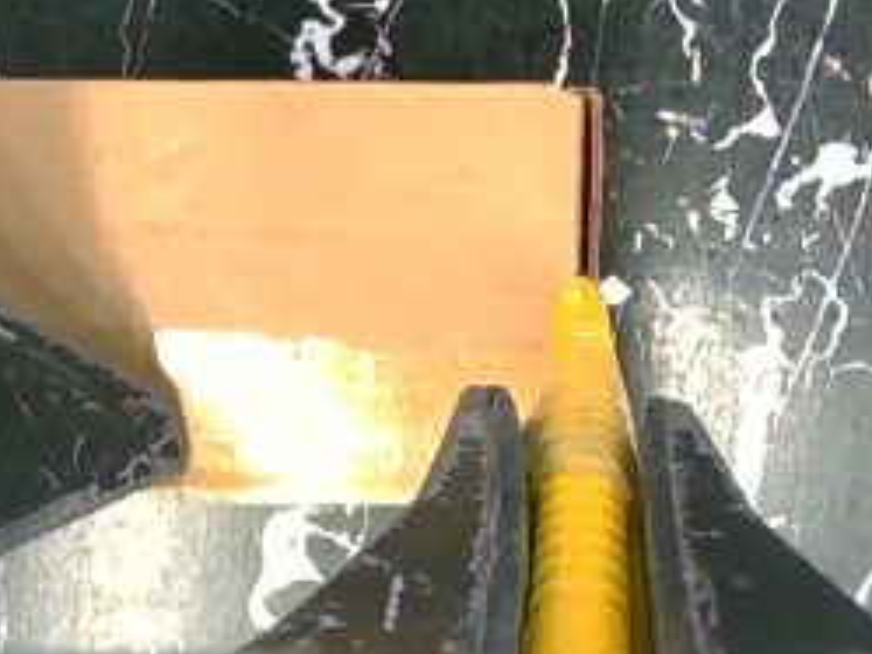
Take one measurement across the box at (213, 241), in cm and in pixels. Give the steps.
Real size ≈ 5.9 cm
Opposite edges: (213, 82), (213, 491)
Apparent size = 491 - 82 = 409 px
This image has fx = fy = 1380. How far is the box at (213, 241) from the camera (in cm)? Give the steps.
Depth = focal length · real size / apparent size = 1380 · 5.9 / 409 = 19.9 cm
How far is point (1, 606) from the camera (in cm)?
30.0
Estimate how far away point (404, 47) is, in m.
0.300
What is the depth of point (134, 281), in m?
0.197
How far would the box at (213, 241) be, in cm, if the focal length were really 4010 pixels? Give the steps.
Depth = focal length · real size / apparent size = 4010 · 5.9 / 409 = 57.8 cm
